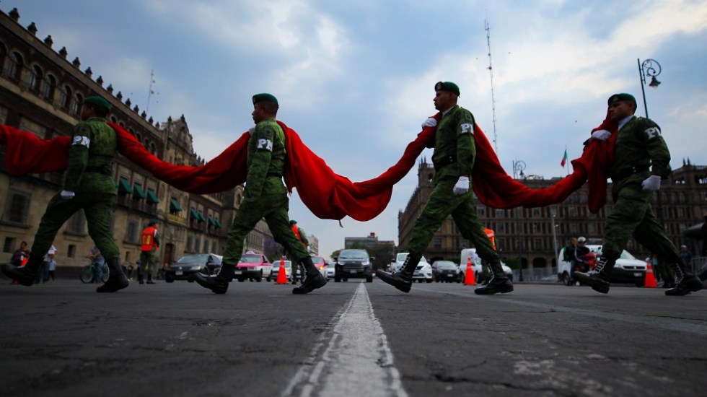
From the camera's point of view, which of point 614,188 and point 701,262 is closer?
point 614,188

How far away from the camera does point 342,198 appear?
5406 mm

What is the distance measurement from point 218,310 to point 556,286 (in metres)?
14.2

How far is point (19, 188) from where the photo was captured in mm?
22203

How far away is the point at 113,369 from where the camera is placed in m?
1.06

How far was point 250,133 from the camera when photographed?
5121 millimetres

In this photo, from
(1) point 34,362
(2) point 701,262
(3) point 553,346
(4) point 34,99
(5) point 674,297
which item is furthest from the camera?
(4) point 34,99

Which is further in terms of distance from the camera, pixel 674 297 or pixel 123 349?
pixel 674 297

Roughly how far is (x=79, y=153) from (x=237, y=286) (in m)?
4.75

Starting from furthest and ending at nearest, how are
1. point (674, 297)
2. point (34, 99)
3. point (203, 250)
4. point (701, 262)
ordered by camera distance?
point (203, 250)
point (34, 99)
point (701, 262)
point (674, 297)

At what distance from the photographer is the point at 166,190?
1522 inches

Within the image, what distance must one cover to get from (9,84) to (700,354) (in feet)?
91.9

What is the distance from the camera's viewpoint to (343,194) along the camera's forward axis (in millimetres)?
5402

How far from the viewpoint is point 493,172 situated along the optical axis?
18.3 ft

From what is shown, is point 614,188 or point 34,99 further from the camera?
point 34,99

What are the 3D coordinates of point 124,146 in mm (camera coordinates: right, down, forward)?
(-2967, -677, 5598)

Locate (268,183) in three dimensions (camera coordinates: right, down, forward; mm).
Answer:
(-976, -169, 4934)

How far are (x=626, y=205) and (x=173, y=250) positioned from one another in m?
41.2

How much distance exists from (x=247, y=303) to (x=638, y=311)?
2835 millimetres

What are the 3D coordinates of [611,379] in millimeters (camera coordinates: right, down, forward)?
(571, 400, 958)

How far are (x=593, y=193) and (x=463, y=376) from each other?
17.8 feet

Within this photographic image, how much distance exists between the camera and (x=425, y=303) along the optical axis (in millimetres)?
3482

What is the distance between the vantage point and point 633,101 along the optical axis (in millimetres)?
5188
